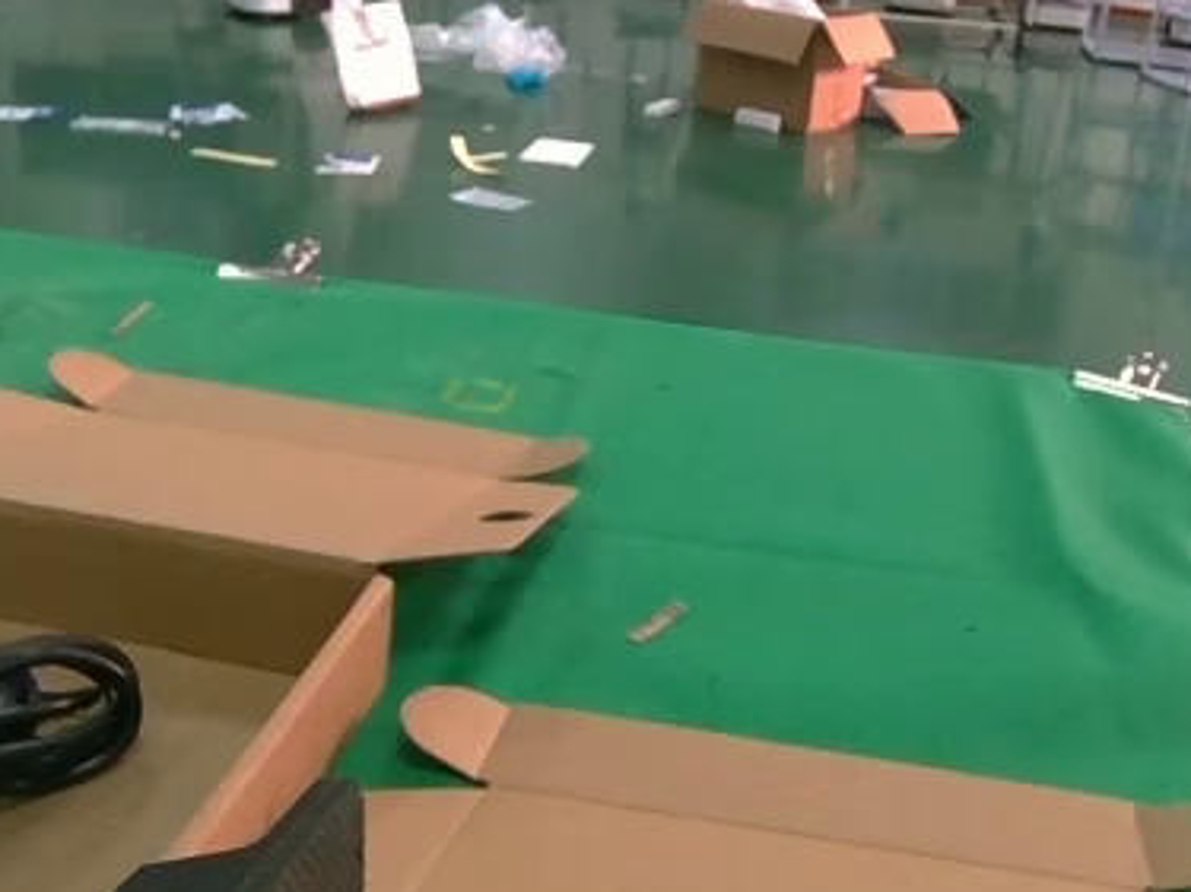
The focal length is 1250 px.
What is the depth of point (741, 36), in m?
4.29
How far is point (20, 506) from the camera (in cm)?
49.3
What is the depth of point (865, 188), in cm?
394.2
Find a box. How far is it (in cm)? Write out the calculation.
Location: (795, 68)
Endpoints: (700, 58), (864, 76)
Span in the image = √((864 − 700)² + (76 − 58)²) = 165 px
Physical span ≈ 59.6 cm
Depth = focal length × physical span / span in the image = 1250 × 59.6 / 165 = 451.5 cm
